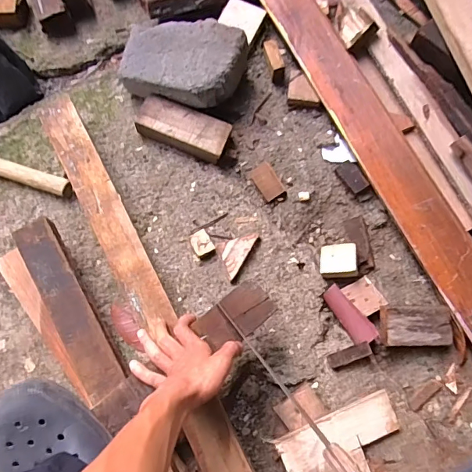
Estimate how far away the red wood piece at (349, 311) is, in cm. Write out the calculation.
Edges: (330, 286), (370, 342)
Physical span ≈ 10.8 cm
Span in pixels = √((370 − 330)² + (342 − 286)²) = 69 px
Focal length ≈ 450 px
Distance = focal length × physical span / span in pixels = 450 × 10.8 / 69 = 70.4 cm
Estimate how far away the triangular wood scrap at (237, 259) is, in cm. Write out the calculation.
Edges: (256, 233), (229, 280)
Physical span ≈ 8.8 cm
Span in pixels = √((256 − 229)² + (280 − 233)²) = 54 px
Distance = focal length × physical span / span in pixels = 450 × 8.8 / 54 = 73.3 cm
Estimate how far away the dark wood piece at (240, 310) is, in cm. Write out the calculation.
Edges: (205, 341), (265, 292)
Physical span ≈ 10.1 cm
Span in pixels = √((265 − 205)² + (341 − 292)²) = 77 px
Distance = focal length × physical span / span in pixels = 450 × 10.1 / 77 = 59.0 cm
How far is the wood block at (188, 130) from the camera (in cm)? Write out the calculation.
Edges: (138, 110), (226, 145)
Physical span ≈ 16.3 cm
Span in pixels = √((226 − 138)² + (145 − 110)²) = 95 px
Distance = focal length × physical span / span in pixels = 450 × 16.3 / 95 = 77.2 cm
